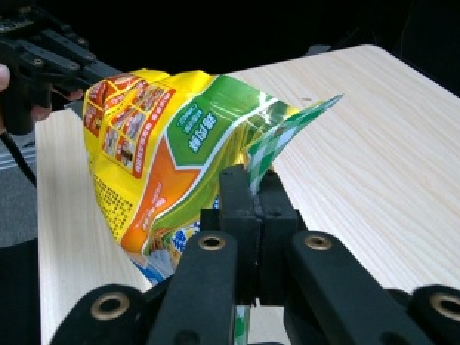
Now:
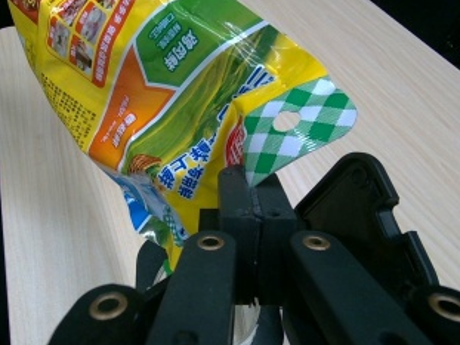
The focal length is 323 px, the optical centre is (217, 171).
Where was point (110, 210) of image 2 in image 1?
hidden
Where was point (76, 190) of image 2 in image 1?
[110, 277]
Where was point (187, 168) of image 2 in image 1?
hidden
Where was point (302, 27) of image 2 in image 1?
[326, 89]
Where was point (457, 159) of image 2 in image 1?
out of view
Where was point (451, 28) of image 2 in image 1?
out of view
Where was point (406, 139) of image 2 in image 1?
[446, 206]
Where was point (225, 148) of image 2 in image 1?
hidden
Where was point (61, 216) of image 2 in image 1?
hidden
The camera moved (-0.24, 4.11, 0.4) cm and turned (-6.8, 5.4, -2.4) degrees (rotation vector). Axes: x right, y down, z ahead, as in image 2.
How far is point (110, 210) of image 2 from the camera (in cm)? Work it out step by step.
Same point in image 1: hidden, so can't triangulate
Depth ≈ 28.0 cm
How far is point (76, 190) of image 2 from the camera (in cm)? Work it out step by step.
Same point in image 1: (110, 277)
Lens distortion: small
Corrected for the turn = (110, 277) rotated by (6.8, -5.4, 2.4) degrees = (75, 234)
Disparity in y = 234 - 190 = 44 px
Pixels from centre = 234 - 171 = 63 px
Depth = (focal length * move down - pixels from centre * move ahead) / disparity = (323 * 4.11 - 63 * 0.4) / 44 = (1327.53 - 25.2) / 44 = 1302.33 / 44 = 29.6 cm
